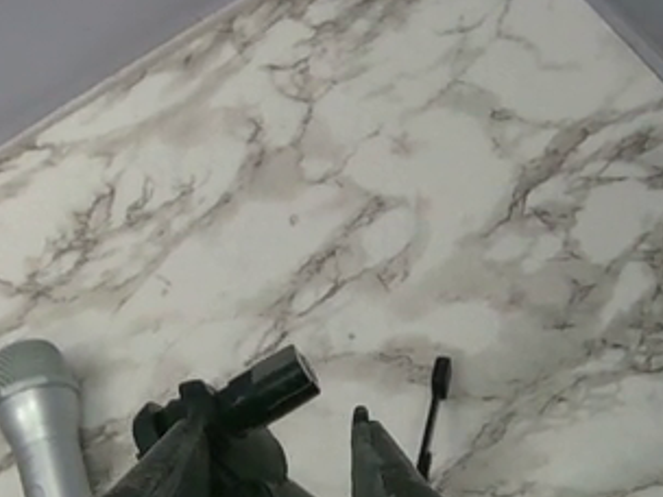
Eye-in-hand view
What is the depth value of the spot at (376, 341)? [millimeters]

about 471 mm

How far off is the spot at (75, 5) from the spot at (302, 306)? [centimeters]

about 24.6 cm

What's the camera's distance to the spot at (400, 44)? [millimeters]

about 557 mm

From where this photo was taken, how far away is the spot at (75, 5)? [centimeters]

about 55.6 cm

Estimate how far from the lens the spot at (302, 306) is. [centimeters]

about 49.1 cm

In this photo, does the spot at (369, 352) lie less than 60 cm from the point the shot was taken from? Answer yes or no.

yes

